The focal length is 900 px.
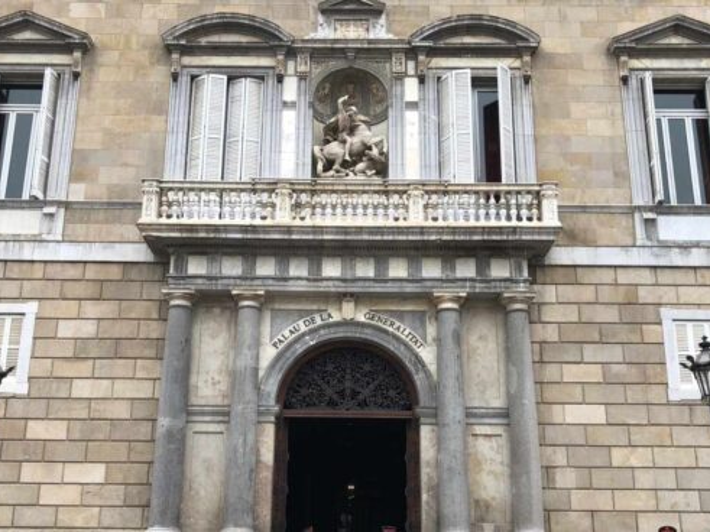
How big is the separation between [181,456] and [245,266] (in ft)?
10.6

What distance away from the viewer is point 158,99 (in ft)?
54.5

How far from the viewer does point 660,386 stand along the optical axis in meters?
15.0

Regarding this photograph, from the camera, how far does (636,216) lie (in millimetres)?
15922

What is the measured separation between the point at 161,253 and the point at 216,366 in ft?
7.36

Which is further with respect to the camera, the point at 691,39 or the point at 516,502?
the point at 691,39

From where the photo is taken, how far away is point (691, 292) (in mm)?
15480

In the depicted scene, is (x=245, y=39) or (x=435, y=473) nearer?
(x=435, y=473)

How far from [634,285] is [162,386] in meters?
8.17

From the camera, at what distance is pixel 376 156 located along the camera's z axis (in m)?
16.1

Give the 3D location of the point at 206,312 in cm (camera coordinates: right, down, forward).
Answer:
(-251, 79, 1504)

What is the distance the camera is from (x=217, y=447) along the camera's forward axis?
14.3 meters

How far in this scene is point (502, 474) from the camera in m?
14.3

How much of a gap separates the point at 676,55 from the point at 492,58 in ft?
11.3

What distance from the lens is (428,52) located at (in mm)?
16802

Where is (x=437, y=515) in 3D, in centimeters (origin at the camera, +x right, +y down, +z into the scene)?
(129, 390, 1404)

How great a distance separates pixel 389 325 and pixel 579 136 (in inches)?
201

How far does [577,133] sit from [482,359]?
4.71 m

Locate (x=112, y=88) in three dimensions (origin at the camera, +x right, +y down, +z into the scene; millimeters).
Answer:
(-4537, -3308, 16674)

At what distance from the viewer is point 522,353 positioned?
14.6 m

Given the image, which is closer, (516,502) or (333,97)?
(516,502)
